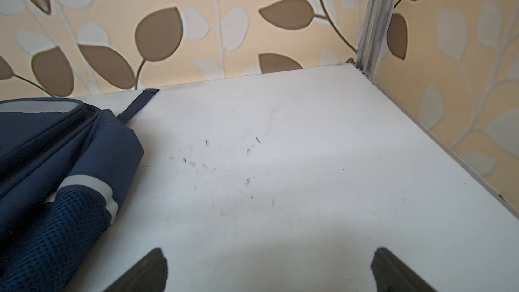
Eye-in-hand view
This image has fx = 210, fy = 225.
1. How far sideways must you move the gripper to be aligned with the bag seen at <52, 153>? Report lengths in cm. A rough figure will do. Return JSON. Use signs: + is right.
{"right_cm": -20}
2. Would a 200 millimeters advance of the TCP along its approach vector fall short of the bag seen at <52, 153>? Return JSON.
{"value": false}
